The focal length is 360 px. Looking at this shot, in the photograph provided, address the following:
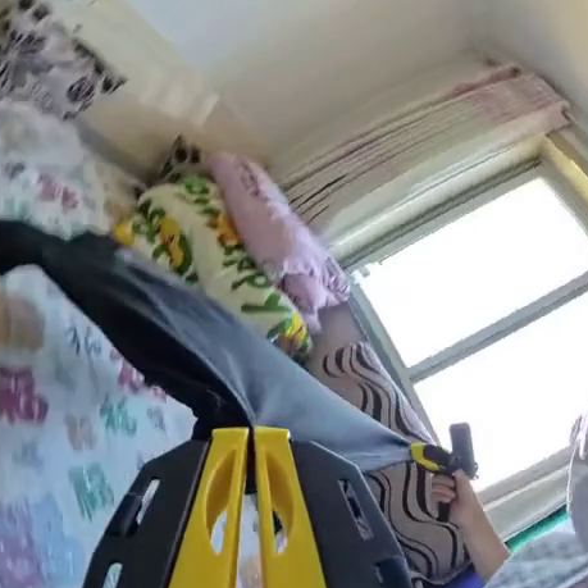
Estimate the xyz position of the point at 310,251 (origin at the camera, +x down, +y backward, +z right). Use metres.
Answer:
(-0.170, -1.471, 0.067)

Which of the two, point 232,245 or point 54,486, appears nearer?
point 54,486

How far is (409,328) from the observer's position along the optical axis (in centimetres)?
188.9

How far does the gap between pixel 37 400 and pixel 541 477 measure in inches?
74.09

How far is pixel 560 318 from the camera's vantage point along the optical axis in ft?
5.416

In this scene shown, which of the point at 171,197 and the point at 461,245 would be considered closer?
the point at 171,197

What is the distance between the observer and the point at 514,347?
65.73 inches

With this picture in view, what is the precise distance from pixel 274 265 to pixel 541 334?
54.80 inches

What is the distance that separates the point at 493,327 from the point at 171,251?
5.056 feet

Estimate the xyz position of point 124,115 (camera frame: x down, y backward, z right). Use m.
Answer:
(-0.875, -1.514, -0.722)

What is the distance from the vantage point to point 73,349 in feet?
2.292

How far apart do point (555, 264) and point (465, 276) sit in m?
0.530

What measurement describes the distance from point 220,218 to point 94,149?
71.7 centimetres

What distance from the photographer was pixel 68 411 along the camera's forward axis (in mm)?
576

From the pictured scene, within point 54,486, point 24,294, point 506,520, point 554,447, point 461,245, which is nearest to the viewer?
point 54,486

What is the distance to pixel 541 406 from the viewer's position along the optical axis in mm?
1510

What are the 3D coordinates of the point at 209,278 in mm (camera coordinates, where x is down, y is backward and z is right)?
(-64, -1326, -306)

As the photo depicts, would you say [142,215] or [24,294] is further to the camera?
[142,215]

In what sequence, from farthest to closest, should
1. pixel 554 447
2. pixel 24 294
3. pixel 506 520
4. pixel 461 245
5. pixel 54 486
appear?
pixel 461 245
pixel 554 447
pixel 506 520
pixel 24 294
pixel 54 486

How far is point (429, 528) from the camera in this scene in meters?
1.042

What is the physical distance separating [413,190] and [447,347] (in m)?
0.819

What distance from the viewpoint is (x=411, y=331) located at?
1880 mm

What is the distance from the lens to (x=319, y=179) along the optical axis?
1.962 meters
